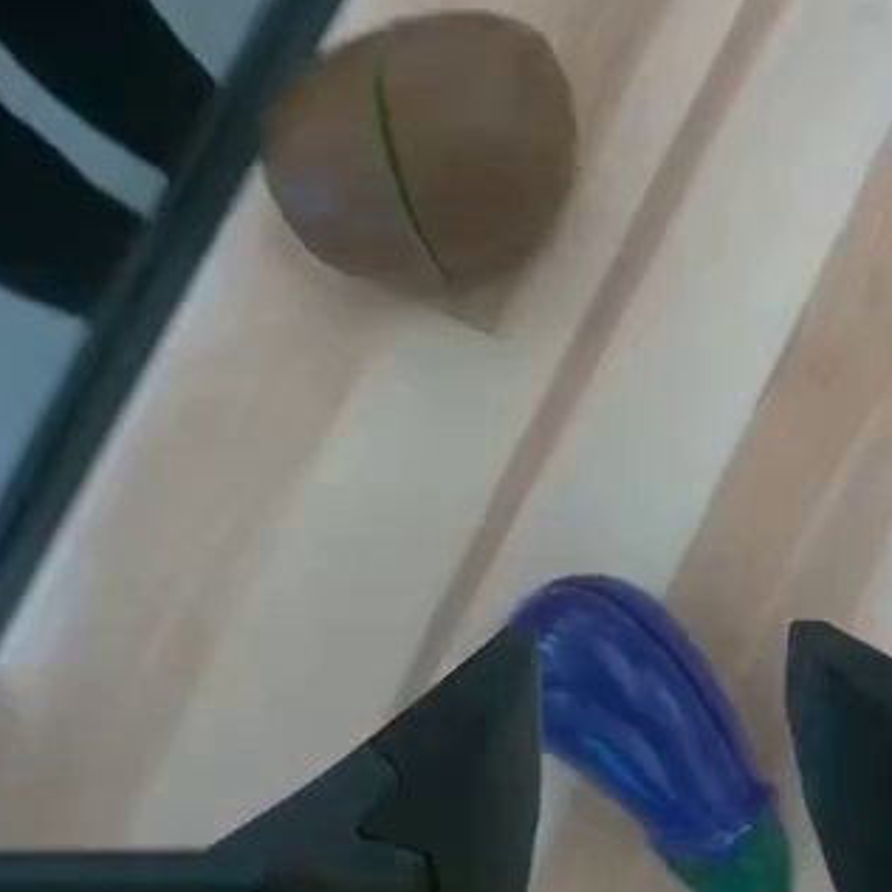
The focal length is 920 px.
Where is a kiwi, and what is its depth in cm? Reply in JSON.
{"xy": [422, 131], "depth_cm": 17.8}
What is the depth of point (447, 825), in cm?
6.2
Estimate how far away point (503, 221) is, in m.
0.19
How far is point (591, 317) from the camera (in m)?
0.21
